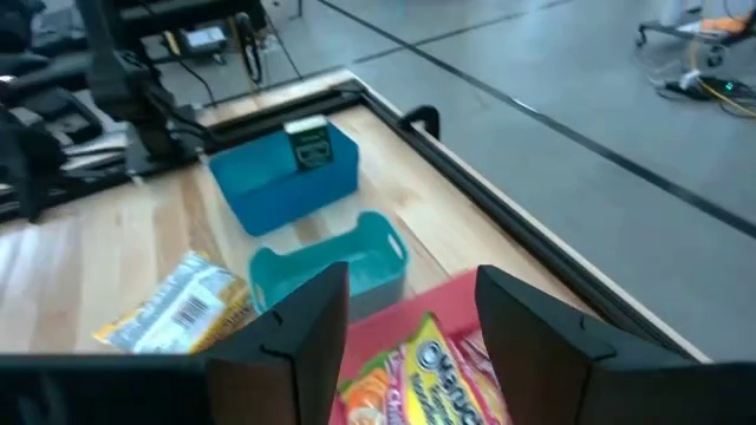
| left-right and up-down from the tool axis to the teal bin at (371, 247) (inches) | left 0.8 / down 5.5 |
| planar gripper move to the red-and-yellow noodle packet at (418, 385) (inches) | right 0.7 / down 6.2 |
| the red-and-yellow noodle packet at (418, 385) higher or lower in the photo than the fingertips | lower |
